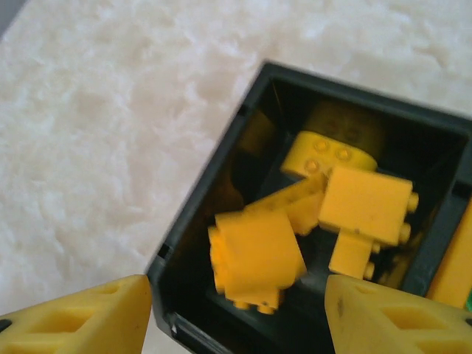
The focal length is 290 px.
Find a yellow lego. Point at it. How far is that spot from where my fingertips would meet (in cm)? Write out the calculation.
Where the fingertips would meet: at (238, 289), depth ≈ 9.3 cm
Yellow lego: at (254, 252), depth ≈ 15.8 cm
Forward = object depth − fingertip depth = 15.8 − 9.3 = 6.5 cm
Right of the fingertips ≈ 1.0 cm
Down from the fingertips ≈ 0.4 cm
Straight-line distance = √(forward² + right² + down²) = √(6.5² + 1.0² + 0.4²) = 6.6 cm
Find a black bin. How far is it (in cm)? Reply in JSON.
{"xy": [428, 147], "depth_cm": 15.4}
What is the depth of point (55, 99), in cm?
33.5
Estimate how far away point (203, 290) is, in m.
0.215
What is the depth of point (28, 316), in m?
0.065
